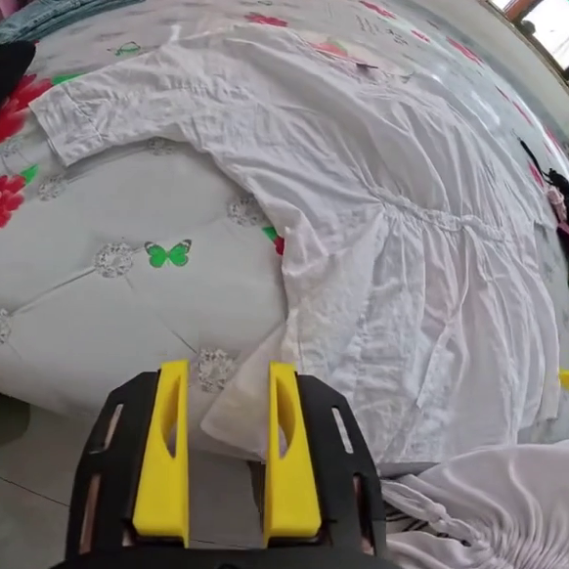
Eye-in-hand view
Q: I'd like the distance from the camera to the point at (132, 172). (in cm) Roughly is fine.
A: Approx. 27 cm
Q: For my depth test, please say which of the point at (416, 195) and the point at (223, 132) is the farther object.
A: The point at (416, 195)
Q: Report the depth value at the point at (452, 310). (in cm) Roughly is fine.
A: Approx. 32 cm
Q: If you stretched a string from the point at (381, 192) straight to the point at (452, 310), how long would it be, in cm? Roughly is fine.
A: Approx. 17 cm
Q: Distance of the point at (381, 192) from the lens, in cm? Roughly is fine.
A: Approx. 35 cm
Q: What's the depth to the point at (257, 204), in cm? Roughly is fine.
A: Approx. 29 cm
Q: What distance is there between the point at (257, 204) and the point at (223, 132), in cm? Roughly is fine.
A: Approx. 11 cm
